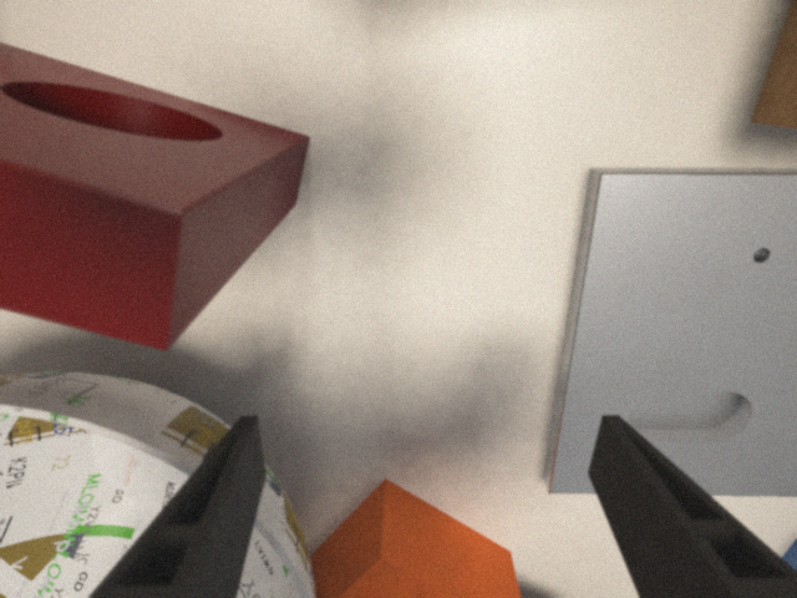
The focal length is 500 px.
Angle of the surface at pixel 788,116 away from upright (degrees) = 0
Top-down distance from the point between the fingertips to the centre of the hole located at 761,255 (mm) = 100
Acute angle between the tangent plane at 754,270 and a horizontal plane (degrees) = 0
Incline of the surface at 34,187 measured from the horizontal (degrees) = 0
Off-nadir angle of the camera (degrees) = 24
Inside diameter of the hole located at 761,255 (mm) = 5
